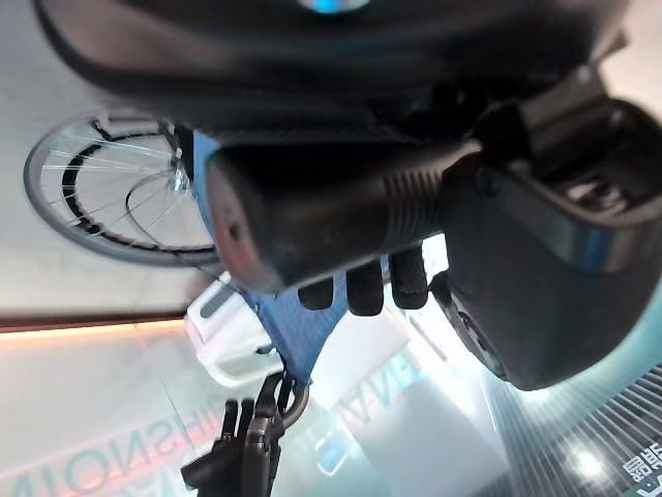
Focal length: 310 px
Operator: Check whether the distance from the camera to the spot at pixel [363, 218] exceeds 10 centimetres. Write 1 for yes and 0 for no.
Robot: 0
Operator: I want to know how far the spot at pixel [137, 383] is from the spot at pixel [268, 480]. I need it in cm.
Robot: 105.8 centimetres.
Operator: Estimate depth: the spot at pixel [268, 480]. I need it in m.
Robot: 0.382 metres.
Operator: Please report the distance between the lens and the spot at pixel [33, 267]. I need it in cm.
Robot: 78.0 centimetres.
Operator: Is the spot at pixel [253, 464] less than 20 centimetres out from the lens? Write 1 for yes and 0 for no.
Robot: 0
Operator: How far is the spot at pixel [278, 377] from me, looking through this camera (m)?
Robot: 0.470 metres.
